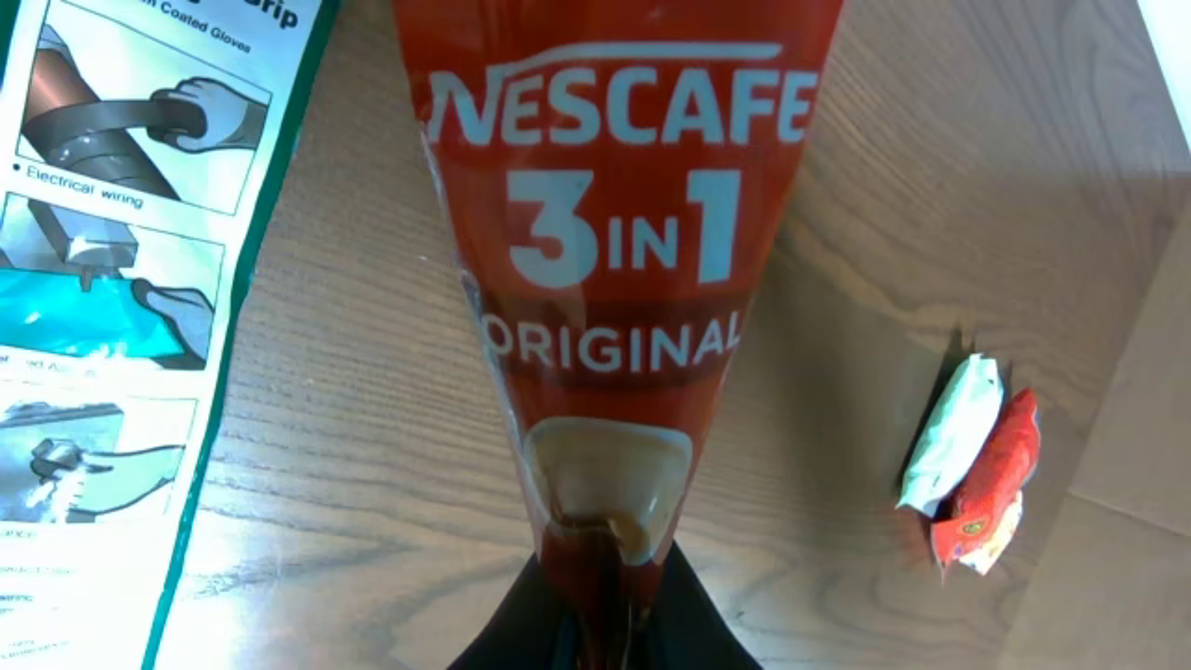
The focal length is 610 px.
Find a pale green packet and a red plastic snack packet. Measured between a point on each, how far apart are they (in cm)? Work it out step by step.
Pale green packet: pixel (155, 86), depth ≈ 15.5 cm
Red plastic snack packet: pixel (998, 475), depth ≈ 50.4 cm
Difference across the image ≈ 48.6 cm
Depth difference = 50.4 - 15.5 = 34.9 cm
Total distance = √(difference across the image² + depth difference²) = √(48.6² + 34.9²) = 59.8 cm
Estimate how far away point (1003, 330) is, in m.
0.524
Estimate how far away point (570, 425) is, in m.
0.066
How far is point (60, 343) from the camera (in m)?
0.157
